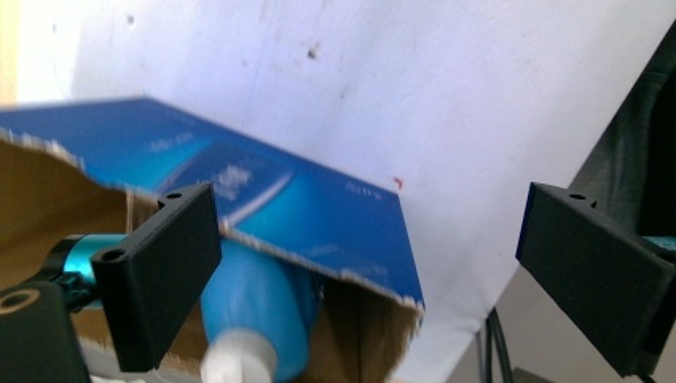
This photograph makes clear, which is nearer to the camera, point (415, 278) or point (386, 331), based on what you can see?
point (415, 278)

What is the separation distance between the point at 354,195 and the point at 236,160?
0.307 ft

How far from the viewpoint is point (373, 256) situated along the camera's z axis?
19.4cm

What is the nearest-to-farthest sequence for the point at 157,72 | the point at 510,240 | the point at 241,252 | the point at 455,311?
the point at 241,252 → the point at 157,72 → the point at 510,240 → the point at 455,311

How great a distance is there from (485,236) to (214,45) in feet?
1.00

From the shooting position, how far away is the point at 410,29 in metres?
0.28

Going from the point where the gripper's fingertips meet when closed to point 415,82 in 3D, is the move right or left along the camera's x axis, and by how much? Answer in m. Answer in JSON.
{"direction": "right", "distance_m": 0.056}

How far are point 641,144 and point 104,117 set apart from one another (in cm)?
53.1

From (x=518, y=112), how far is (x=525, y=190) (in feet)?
0.24

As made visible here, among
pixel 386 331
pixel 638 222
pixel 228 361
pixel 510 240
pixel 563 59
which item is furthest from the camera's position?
pixel 638 222

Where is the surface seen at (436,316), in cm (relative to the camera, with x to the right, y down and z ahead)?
(10.5, 13.4, 37.1)

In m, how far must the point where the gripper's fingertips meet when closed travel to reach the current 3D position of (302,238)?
0.07

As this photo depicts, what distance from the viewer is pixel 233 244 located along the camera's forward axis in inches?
7.02

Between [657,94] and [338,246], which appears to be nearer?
[338,246]

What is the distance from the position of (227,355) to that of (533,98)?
29.9 cm

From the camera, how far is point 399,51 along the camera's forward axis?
287 millimetres

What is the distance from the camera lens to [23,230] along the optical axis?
23.3 cm

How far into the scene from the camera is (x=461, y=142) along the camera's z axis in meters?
0.31

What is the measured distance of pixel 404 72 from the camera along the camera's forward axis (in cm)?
29.2

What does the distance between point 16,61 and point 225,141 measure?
0.21 meters

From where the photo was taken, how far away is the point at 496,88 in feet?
0.96

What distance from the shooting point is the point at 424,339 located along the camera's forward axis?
1.251ft

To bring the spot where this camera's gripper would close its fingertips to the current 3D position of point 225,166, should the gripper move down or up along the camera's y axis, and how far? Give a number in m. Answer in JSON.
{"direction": "up", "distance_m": 0.024}

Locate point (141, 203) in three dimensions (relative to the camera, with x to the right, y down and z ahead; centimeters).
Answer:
(-9.4, 0.6, 16.5)

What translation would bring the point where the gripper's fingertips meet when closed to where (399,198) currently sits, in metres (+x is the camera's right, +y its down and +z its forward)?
(0.048, -0.001, 0.216)

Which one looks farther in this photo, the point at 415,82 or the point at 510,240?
the point at 510,240

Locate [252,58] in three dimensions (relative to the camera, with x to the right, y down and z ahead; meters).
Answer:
(-0.073, -0.114, 0.296)
